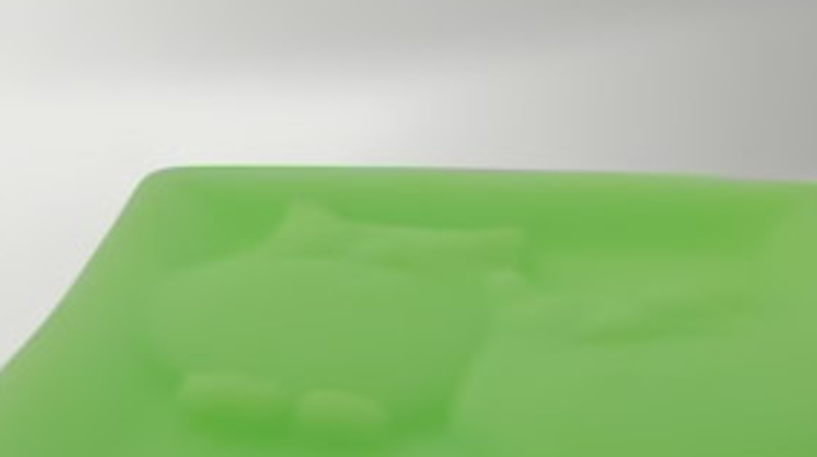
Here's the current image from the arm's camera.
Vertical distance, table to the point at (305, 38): 0 cm.
